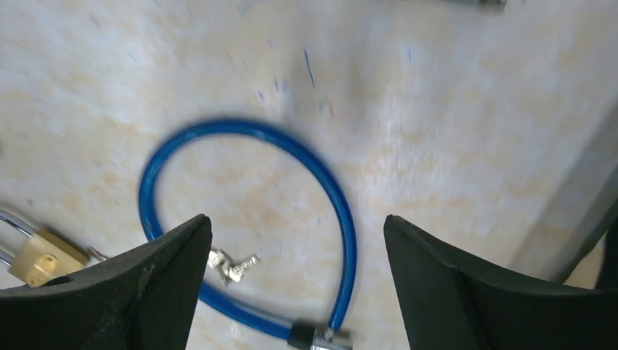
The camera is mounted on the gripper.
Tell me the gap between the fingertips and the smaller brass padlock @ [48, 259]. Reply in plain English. approx 10.6 inches
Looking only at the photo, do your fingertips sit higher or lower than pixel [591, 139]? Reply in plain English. In the photo, the fingertips appear lower than pixel [591, 139].
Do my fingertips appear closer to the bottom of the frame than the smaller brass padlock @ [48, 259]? no
